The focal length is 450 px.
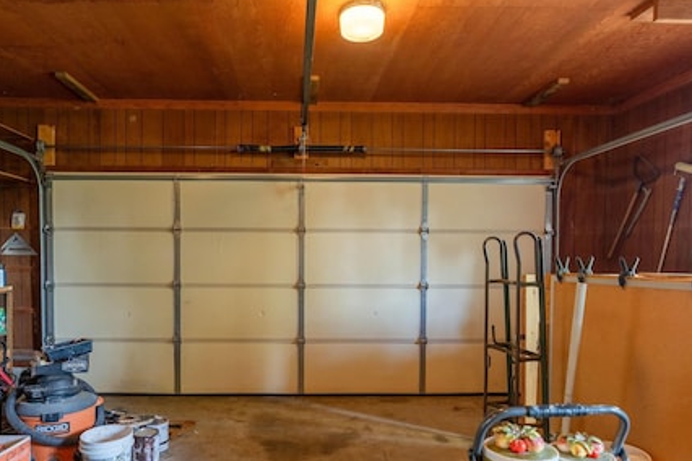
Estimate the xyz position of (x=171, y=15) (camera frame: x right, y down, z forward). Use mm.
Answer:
(-1075, -1295, 2802)

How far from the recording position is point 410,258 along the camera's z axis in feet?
14.4

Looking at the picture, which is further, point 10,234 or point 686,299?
point 10,234

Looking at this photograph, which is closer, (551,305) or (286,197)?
(551,305)

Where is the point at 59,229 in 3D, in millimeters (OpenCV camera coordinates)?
(-2697, -6, 4020)

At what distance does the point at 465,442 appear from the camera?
3211 millimetres

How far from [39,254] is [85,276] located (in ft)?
1.53

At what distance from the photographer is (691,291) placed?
2.19 meters

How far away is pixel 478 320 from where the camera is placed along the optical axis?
443 centimetres

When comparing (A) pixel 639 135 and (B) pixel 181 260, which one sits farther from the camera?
(B) pixel 181 260

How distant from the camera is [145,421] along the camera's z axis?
290cm

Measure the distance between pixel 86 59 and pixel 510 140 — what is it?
3.81 meters

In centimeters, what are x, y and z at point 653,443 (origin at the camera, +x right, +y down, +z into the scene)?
(150, 106, 230)

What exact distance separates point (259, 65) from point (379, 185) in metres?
1.53

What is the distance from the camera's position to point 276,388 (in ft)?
13.7

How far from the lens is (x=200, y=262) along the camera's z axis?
4180 mm

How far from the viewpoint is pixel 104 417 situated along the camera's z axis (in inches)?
117

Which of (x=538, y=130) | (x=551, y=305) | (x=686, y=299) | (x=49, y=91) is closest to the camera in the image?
(x=686, y=299)

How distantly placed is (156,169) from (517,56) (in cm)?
321

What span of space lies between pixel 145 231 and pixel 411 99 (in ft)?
9.20

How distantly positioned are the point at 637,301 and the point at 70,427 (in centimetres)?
334

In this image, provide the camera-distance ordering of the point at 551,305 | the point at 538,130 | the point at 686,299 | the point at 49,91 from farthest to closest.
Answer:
1. the point at 538,130
2. the point at 49,91
3. the point at 551,305
4. the point at 686,299

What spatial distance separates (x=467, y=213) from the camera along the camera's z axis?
14.7 feet
